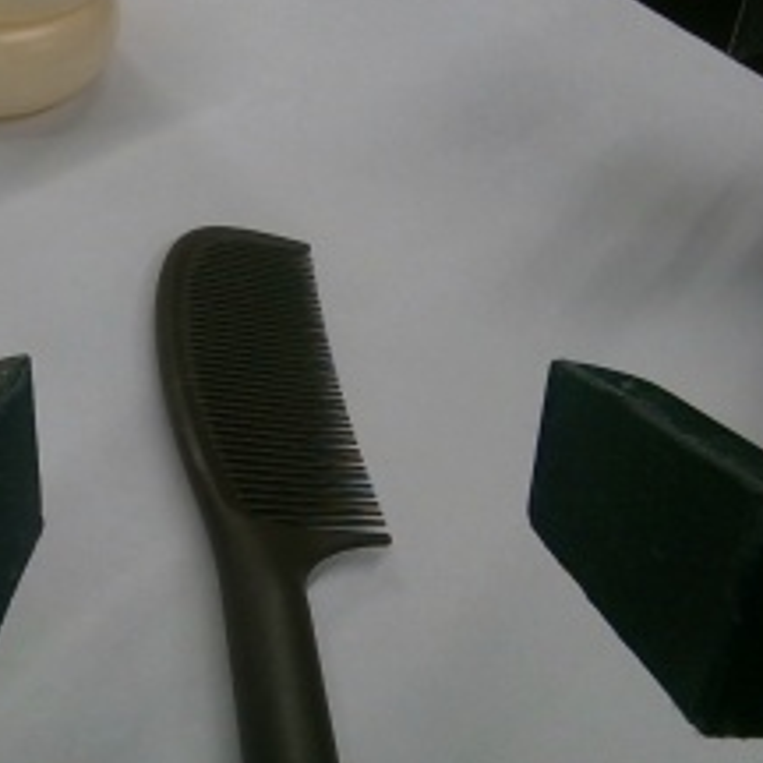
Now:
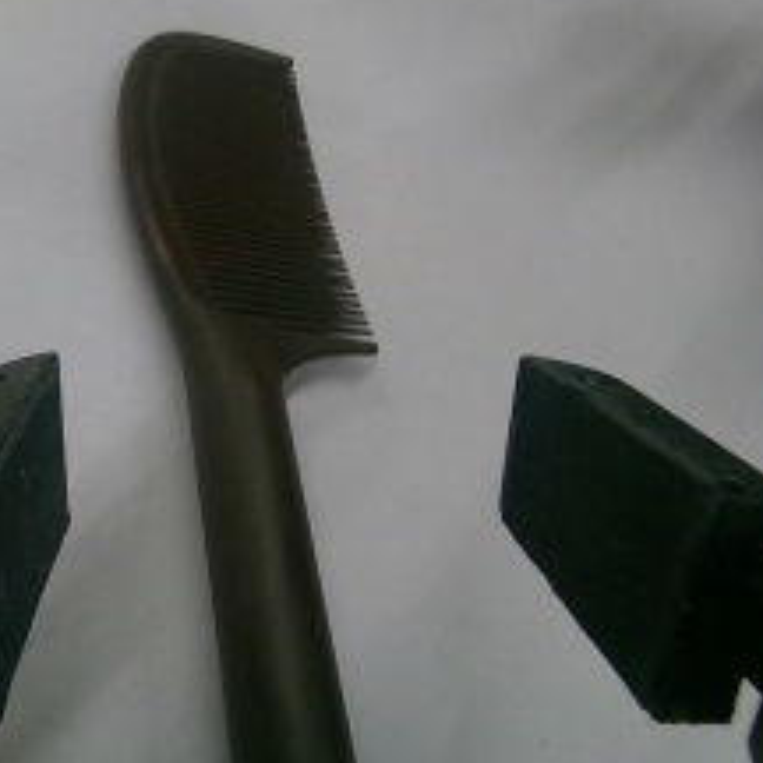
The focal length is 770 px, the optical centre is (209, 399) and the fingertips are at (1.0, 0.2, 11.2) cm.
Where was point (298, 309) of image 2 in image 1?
[317, 504]
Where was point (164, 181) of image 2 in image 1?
[197, 382]
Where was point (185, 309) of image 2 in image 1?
[221, 516]
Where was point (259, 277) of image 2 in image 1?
[282, 475]
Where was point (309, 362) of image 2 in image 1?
[328, 557]
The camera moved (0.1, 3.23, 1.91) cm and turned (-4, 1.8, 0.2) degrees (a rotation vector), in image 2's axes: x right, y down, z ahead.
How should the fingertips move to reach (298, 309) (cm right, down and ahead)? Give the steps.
In image 1: (317, 504)
Lens distortion: small
Without the rotation = (317, 504) rotated by (4, -1.8, -0.2) degrees = (292, 449)
Shift in y = 449 - 309 = 140 px
Pixels from centre = 449 - 399 = 50 px
Depth = (focal length × move down - pixels from centre × move ahead) / shift = (770 × 3.23 - 50 × 1.91) / 140 = (2487.1 - 95.5) / 140 = 2391.6 / 140 = 17.1 cm
Right of the camera = (x - centre x) × depth / focal length = (298 - 209) × 17.1 / 770 = 2.0 cm
Down from the camera = (y - centre y) × depth / focal length = (309 - 399) × 17.1 / 770 = -2.0 cm
Offset = (right, down, depth) - fingertips = (2.0, -2.0, 17.1) - (1.0, 0.2, 11.2) = (1.0, -2.2, 5.9) cm
If I closed now, would that point be between the fingertips? no
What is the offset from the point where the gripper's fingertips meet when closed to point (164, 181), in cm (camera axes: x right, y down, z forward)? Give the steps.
In image 1: (197, 382)
Lens distortion: small
Without the rotation = (197, 382) rotated by (4, -1.8, -0.2) degrees = (173, 328)
Shift in y = 328 - 181 = 147 px
Pixels from centre = 328 - 399 = -71 px
Depth = (focal length × move down - pixels from centre × move ahead) / shift = (770 × 3.23 - (-71) × 1.91) / 147 = (2487.1 - (-135.61)) / 147 = 2622.71 / 147 = 17.8 cm
Right of the camera = (x - centre x) × depth / focal length = (164 - 209) × 17.8 / 770 = -1.0 cm
Down from the camera = (y - centre y) × depth / focal length = (181 - 399) × 17.8 / 770 = -5.0 cm
Offset = (right, down, depth) - fingertips = (-1.0, -5.0, 17.8) - (1.0, 0.2, 11.2) = (-2.0, -5.2, 6.6) cm
If I closed now, would that point be between the fingertips? no
